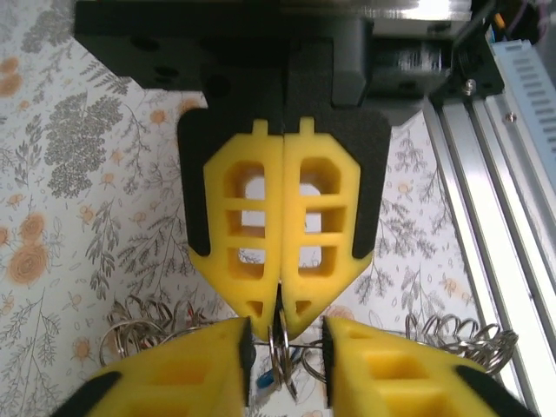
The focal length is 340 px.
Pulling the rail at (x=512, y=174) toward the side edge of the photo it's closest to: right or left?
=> right
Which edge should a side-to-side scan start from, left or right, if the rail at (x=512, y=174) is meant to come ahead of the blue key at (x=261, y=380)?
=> right
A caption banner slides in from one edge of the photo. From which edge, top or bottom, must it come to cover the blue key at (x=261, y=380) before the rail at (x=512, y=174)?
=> bottom
